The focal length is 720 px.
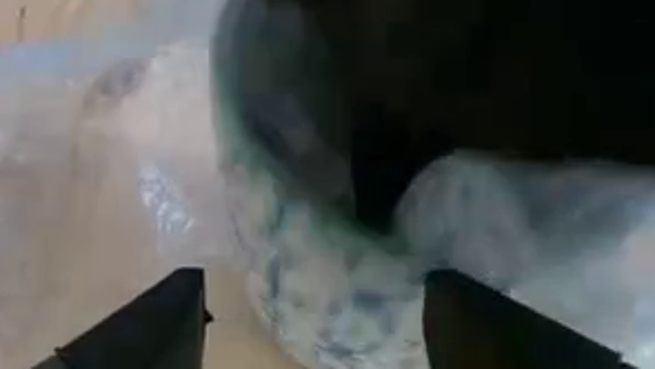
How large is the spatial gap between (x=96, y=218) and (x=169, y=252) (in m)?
0.03

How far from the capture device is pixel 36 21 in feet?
0.84

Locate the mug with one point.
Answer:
(316, 254)

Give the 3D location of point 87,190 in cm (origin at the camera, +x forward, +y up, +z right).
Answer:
(22.6, -0.2, -7.8)

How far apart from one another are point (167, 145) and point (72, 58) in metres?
0.05

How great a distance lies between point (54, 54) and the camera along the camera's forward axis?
0.821 ft

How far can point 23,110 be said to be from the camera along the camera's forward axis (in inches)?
9.37

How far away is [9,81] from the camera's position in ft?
0.80

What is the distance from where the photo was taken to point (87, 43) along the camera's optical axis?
254 millimetres

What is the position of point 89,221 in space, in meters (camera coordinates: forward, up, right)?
(0.221, -0.012, -0.075)

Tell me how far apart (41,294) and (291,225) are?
0.10 m

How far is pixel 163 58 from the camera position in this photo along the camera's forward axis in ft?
0.83

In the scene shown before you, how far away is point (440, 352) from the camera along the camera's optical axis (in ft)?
0.33

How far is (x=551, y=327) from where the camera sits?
8.6 cm

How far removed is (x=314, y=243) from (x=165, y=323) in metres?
0.06
